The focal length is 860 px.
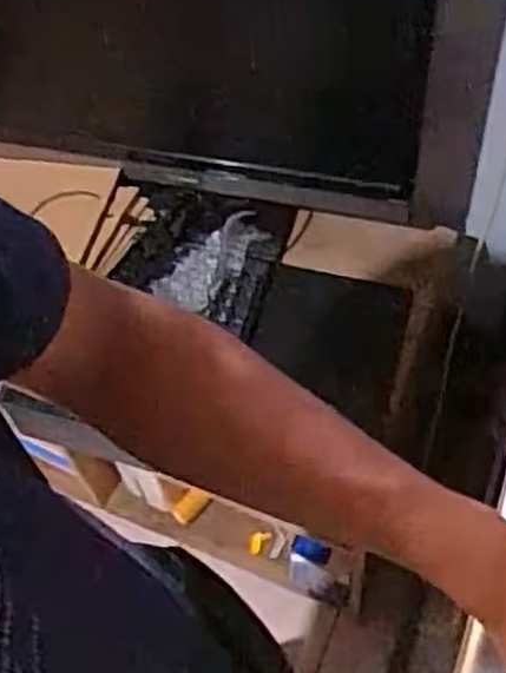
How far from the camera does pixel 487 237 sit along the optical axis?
108.5 centimetres

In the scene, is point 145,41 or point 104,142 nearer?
point 145,41

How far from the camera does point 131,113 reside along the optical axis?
93.4 centimetres

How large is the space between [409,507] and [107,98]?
664mm

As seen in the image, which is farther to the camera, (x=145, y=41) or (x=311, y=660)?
(x=311, y=660)

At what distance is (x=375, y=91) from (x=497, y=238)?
0.325 metres

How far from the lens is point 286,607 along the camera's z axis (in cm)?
138.8

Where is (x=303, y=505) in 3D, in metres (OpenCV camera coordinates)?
(0.025, 0.081, 0.428)

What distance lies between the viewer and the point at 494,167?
104.1 cm

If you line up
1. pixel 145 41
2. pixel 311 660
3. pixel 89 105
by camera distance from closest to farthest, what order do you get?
pixel 145 41 → pixel 89 105 → pixel 311 660

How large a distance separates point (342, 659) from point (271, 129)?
844 mm

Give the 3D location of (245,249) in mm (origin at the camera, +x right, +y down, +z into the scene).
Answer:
(-8, -101, 982)

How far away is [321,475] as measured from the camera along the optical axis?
41.4 centimetres

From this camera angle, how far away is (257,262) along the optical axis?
3.239 feet

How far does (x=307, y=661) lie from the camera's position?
1.371 metres

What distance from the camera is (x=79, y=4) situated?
2.731 feet

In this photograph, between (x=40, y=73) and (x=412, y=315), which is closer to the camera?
(x=40, y=73)

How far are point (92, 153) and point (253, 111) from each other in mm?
209

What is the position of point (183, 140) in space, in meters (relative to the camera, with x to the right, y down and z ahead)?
(-0.078, -0.218, 0.950)

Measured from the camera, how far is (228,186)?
991 mm

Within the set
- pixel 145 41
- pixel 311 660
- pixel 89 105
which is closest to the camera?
pixel 145 41

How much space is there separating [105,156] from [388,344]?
1.316 ft

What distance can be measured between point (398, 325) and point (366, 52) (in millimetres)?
347
